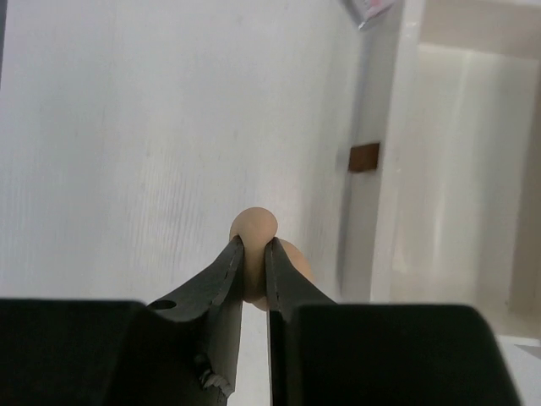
Distance between the tan egg-shaped sponge at x=254, y=227 and the spot at x=38, y=70 please 28 centimeters
the depth at the spot at x=278, y=127? 30 centimeters
quick check: the spot at x=38, y=70 or the tan egg-shaped sponge at x=254, y=227 closer to cam? the tan egg-shaped sponge at x=254, y=227
Find the distance between the spot at x=142, y=271 and the camera. 29 centimeters
